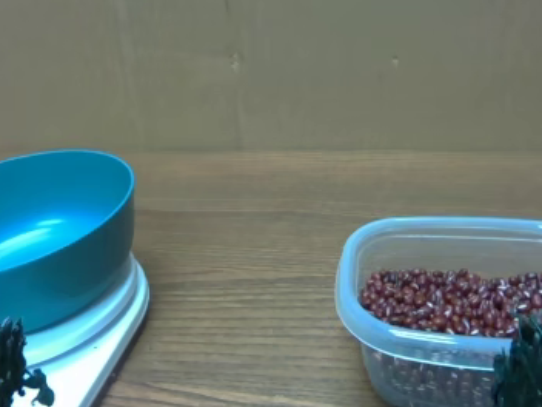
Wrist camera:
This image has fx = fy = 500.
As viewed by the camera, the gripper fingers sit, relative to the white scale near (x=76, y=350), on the right.
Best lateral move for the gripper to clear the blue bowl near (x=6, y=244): right.
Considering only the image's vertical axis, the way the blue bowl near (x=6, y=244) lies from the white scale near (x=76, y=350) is up.
